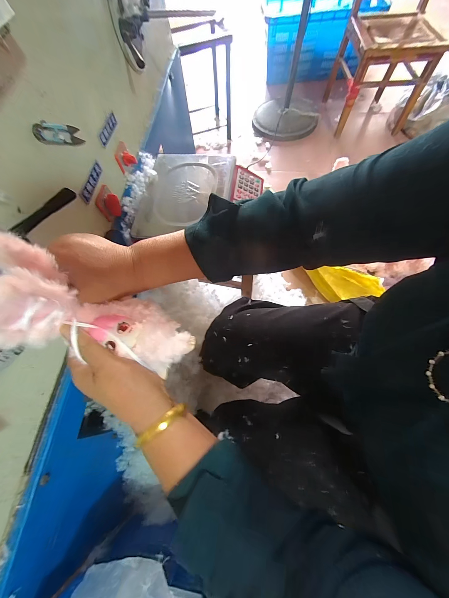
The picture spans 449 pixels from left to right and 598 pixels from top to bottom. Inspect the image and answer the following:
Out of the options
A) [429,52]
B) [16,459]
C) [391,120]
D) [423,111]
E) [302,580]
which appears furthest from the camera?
[391,120]

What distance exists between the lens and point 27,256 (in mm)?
198

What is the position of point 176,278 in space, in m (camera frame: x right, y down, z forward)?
(-0.057, -0.024, 0.275)

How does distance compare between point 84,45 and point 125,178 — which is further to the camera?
point 125,178

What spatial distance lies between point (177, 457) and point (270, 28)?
2122 mm

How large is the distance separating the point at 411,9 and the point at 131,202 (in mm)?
1945

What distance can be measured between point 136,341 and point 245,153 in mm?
1569

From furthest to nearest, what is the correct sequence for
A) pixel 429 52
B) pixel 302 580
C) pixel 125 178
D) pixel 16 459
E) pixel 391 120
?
pixel 391 120 > pixel 429 52 > pixel 125 178 > pixel 16 459 > pixel 302 580

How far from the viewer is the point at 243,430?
401 mm

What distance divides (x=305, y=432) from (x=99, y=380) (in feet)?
1.09

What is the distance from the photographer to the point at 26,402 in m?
0.36

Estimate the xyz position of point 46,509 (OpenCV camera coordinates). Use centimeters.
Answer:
(-30.3, 35.8, 39.4)

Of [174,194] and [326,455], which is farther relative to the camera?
[174,194]

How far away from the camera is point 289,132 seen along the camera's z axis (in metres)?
1.46

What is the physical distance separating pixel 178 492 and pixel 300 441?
24.6cm

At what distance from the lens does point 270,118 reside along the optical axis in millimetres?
1467

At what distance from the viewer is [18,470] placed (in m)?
0.35

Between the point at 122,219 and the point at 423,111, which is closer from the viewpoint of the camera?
the point at 122,219

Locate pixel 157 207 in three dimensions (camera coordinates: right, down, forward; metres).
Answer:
(-0.169, -0.233, 0.585)

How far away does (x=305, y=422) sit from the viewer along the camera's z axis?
1.274ft

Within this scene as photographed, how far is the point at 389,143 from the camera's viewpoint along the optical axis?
163.0 cm

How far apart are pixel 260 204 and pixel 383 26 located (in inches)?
70.73

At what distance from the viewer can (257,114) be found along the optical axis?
1490 millimetres
